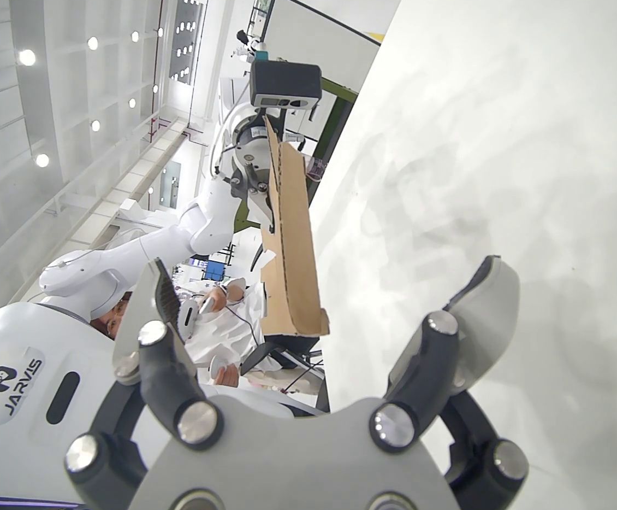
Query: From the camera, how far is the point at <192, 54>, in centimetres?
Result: roughly 546.2 centimetres
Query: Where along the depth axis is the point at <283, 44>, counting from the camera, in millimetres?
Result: roughly 1311 millimetres
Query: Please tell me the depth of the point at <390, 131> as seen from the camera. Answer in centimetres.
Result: roughly 41.7 centimetres
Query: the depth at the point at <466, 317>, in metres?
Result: roughly 0.074 metres
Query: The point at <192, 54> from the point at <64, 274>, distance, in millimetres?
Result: roughly 7108 millimetres
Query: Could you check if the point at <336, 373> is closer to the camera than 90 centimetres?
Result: yes
